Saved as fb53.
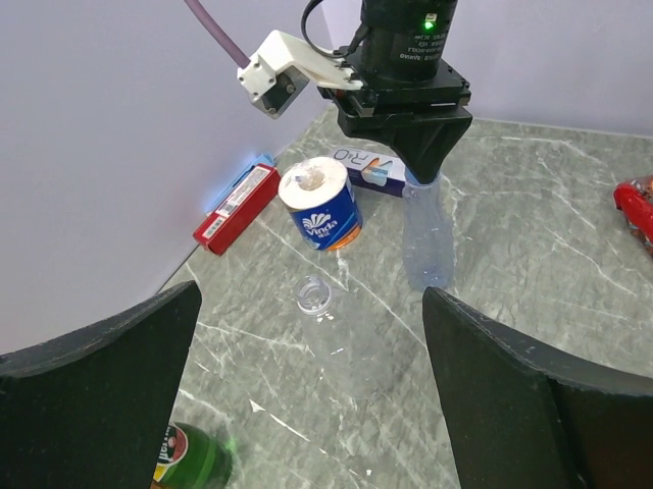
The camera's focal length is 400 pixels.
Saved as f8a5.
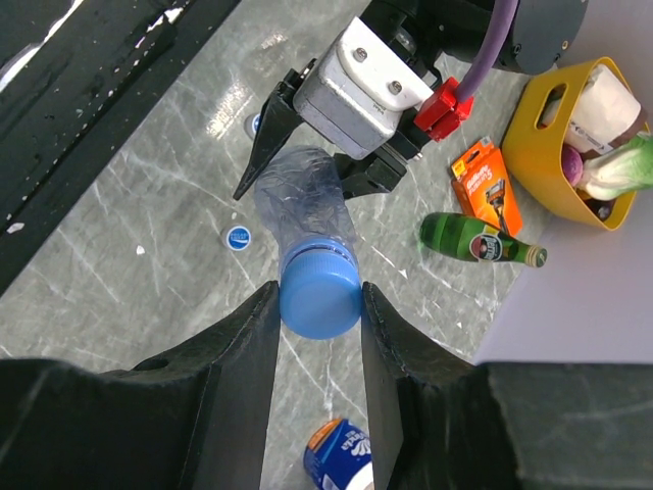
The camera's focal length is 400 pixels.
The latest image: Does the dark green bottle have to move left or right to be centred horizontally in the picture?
Left.

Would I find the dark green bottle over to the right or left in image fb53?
Left.

